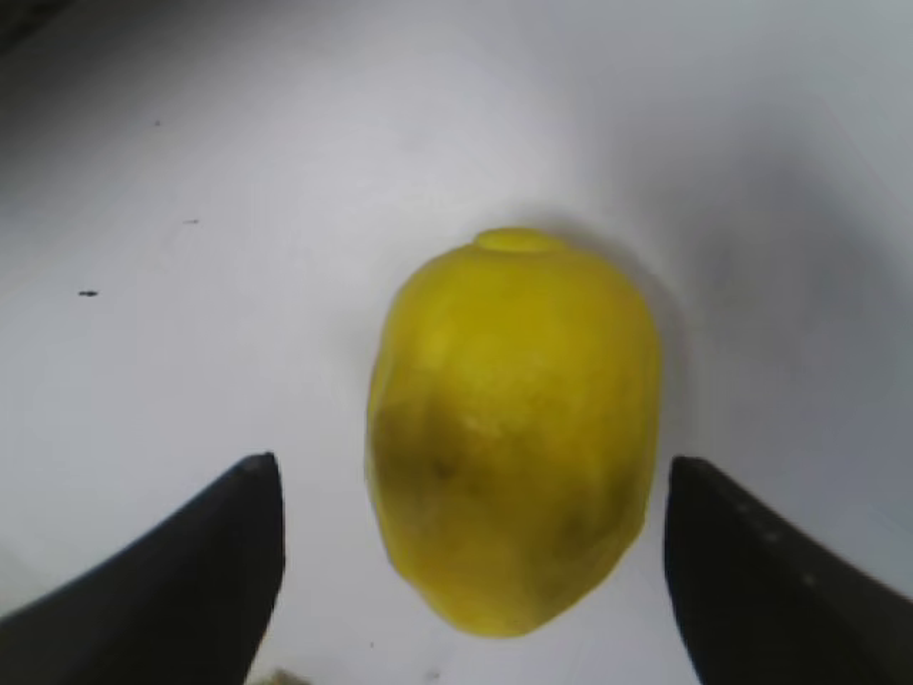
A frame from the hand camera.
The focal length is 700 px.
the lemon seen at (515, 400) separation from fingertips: 20 millimetres.
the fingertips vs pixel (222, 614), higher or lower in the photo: Higher.
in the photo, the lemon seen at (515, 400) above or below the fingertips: Above.
